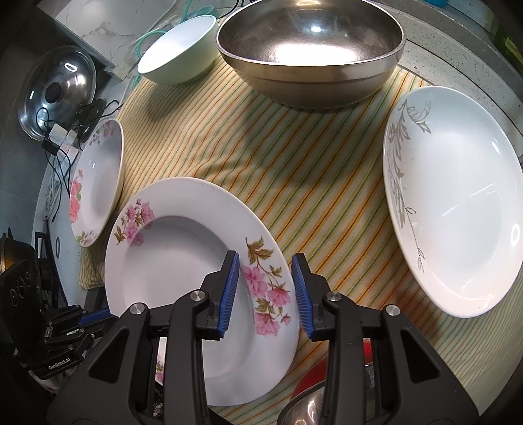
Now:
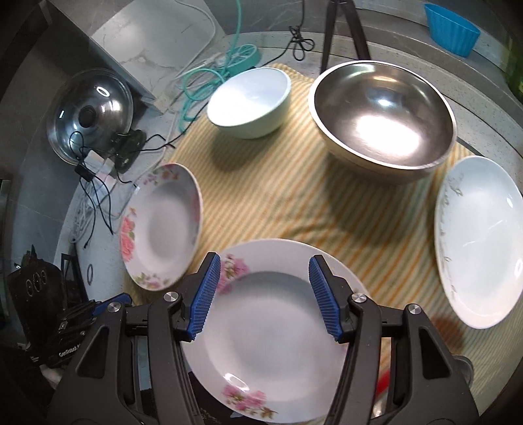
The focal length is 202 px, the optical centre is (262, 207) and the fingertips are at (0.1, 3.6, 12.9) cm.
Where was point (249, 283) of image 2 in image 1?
[158, 232]
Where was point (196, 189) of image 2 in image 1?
[121, 140]
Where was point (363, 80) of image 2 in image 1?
[287, 7]
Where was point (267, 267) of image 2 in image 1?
[169, 211]
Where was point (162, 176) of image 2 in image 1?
[104, 134]
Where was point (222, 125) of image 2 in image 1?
[144, 71]
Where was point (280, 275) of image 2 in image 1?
[183, 219]
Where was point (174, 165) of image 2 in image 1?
[111, 121]
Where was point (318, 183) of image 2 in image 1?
[237, 117]
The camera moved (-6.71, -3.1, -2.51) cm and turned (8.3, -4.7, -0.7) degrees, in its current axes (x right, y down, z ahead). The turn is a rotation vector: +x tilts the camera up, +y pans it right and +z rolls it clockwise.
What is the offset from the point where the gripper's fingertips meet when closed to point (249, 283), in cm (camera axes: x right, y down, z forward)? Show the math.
In image 1: (158, 232)
Lens distortion: too large to triangulate
Depth ≈ 18.8 cm
Right of the camera ≈ -1.3 cm
Down from the camera ≈ 7.5 cm
Offset = (right, down, depth) - fingertips = (-1.3, 7.5, 18.8) - (0.1, 3.6, 12.9) = (-1.4, 3.9, 5.9) cm
Would closing now pinch that exact spot? no
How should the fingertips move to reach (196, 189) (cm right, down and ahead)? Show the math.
In image 1: (121, 140)
Lens distortion: too large to triangulate
Depth ≈ 22.5 cm
Right of the camera ≈ -7.7 cm
Down from the camera ≈ -2.0 cm
Offset = (right, down, depth) - fingertips = (-7.7, -2.0, 22.5) - (0.1, 3.6, 12.9) = (-7.8, -5.6, 9.6) cm
Would closing now pinch that exact spot? no
